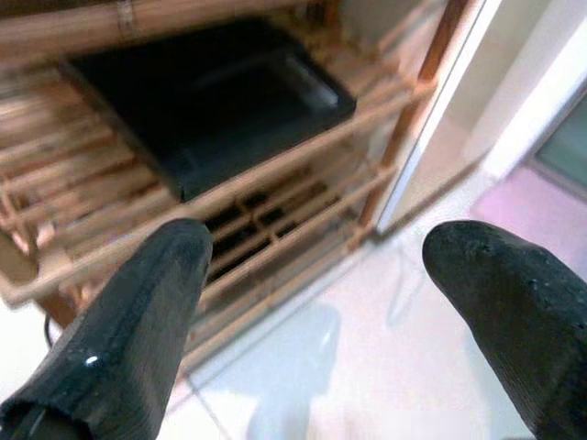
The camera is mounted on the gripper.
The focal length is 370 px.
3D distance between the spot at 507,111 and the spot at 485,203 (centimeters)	27
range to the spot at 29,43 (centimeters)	19
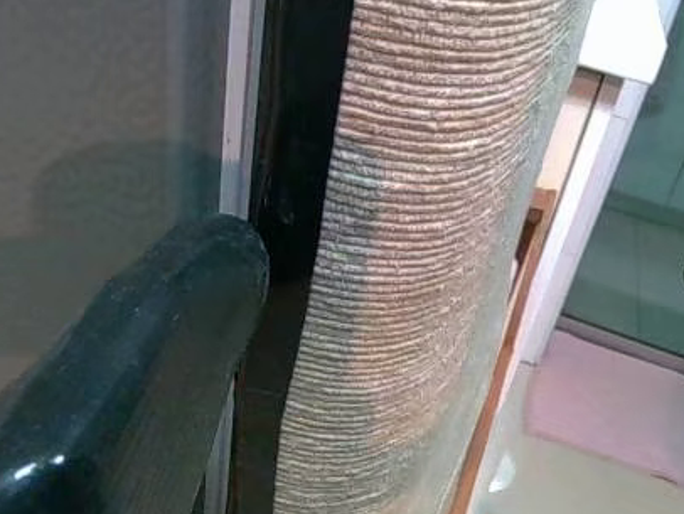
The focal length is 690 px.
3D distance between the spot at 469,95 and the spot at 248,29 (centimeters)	3
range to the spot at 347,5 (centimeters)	8
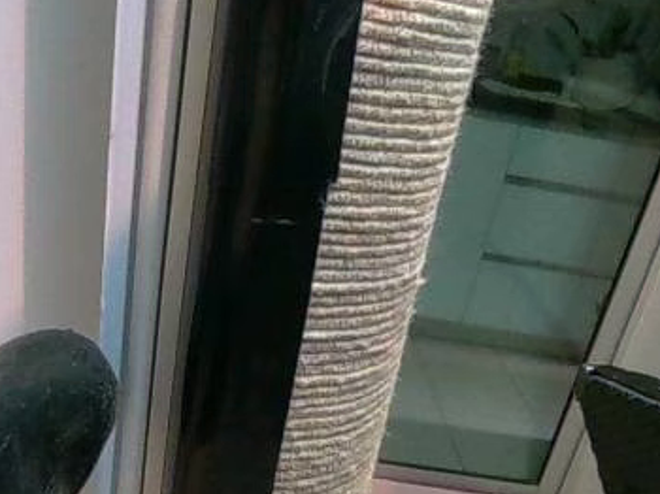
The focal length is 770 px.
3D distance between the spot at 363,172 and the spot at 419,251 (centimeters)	2
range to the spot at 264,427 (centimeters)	10
